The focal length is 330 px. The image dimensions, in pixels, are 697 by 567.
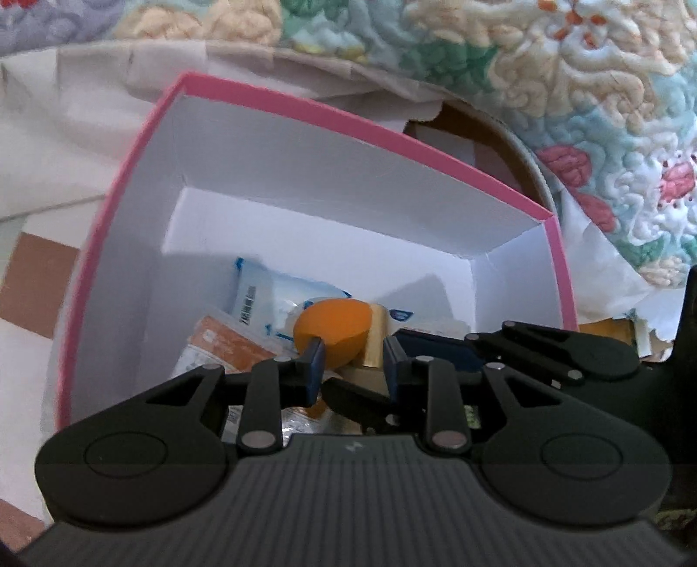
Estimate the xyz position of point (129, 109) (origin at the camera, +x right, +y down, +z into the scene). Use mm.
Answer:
(-149, -107, 161)

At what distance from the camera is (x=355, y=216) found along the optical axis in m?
0.256

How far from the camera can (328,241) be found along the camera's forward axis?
0.255m

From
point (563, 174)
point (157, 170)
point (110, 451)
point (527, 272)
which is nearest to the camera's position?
point (110, 451)

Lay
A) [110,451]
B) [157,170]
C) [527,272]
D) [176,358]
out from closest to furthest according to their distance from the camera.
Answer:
[110,451] < [157,170] < [176,358] < [527,272]

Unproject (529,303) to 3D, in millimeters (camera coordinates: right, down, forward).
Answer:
(147, 28, 239)

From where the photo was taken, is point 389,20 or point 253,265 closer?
point 389,20

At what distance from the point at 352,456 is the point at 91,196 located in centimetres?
24.7

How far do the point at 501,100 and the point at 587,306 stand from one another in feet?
0.839

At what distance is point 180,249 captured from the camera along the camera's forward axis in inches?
7.98

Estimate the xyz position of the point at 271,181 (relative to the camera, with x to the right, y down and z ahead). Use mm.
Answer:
(-56, -61, 217)

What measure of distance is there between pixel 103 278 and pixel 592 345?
22.5 centimetres

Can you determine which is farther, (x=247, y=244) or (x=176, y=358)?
(x=247, y=244)

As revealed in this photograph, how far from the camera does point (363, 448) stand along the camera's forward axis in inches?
2.34

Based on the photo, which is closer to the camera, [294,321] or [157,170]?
[157,170]

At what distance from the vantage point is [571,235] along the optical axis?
0.793 feet

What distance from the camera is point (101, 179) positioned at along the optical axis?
17.9 centimetres

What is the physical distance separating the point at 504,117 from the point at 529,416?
20.8 cm

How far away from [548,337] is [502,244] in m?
0.147

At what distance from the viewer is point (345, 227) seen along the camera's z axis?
0.266 m

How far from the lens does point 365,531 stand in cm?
3.9

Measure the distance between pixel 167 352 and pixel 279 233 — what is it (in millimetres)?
119

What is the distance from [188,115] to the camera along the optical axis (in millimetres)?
151
